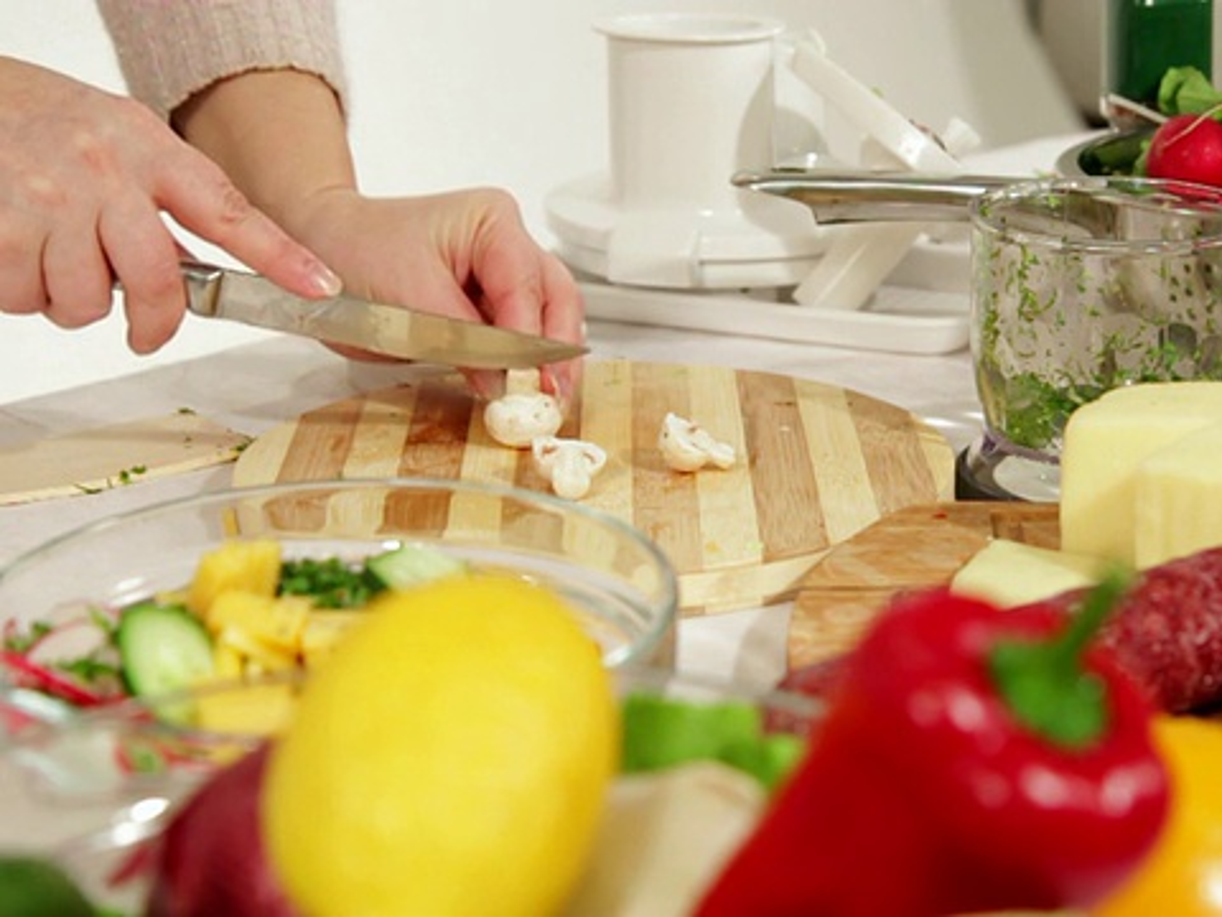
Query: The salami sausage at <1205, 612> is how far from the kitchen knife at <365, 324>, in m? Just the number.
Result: 0.514
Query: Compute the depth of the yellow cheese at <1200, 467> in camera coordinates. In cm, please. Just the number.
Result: 116.8
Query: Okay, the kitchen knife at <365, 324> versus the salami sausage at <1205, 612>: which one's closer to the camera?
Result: salami sausage
